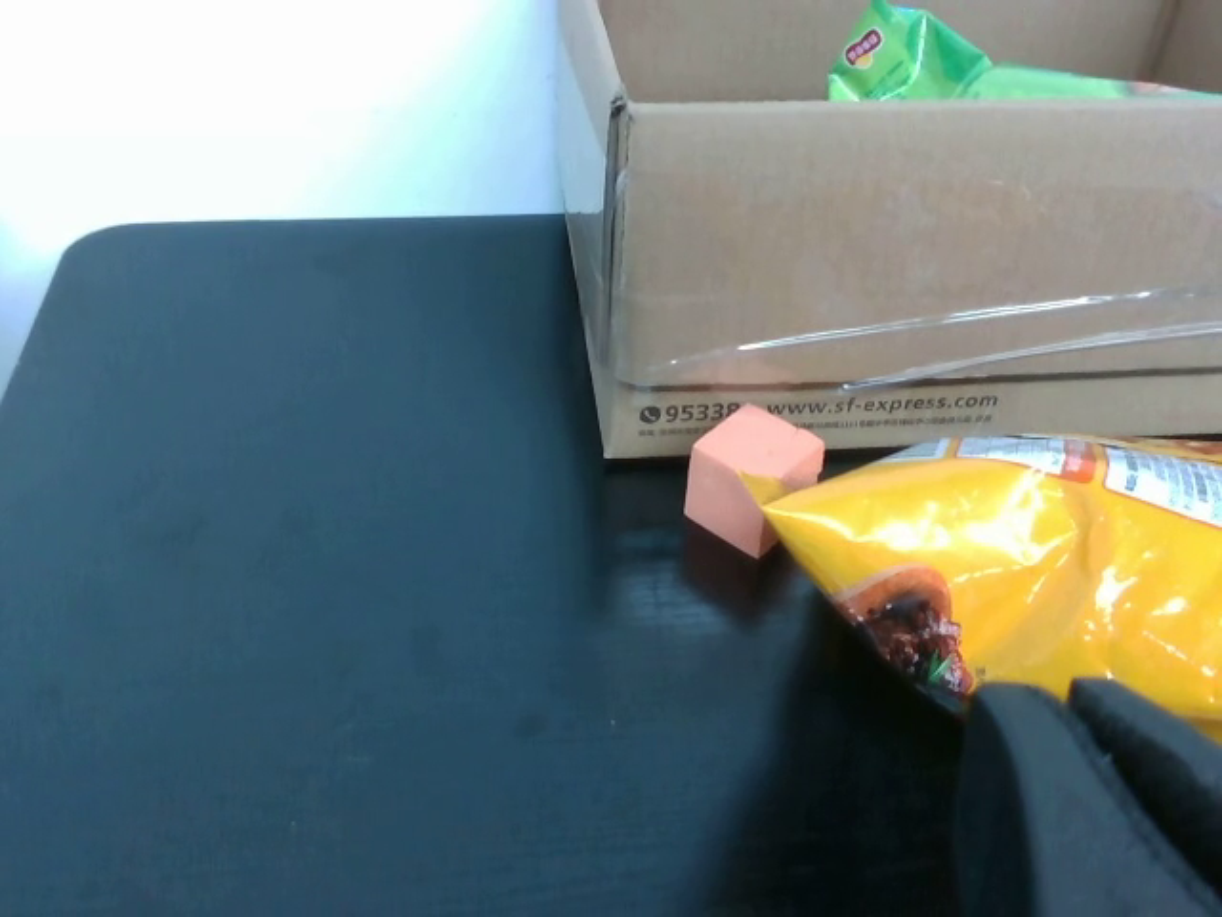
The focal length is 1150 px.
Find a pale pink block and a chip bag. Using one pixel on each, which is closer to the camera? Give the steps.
Pale pink block: at (753, 440), depth ≈ 42.4 cm
Chip bag: at (1045, 562), depth ≈ 29.3 cm
Compare the depths: 29.3 < 42.4
Closer to the camera: chip bag
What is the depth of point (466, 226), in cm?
61.3
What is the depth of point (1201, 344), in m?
0.460
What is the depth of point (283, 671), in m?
0.379
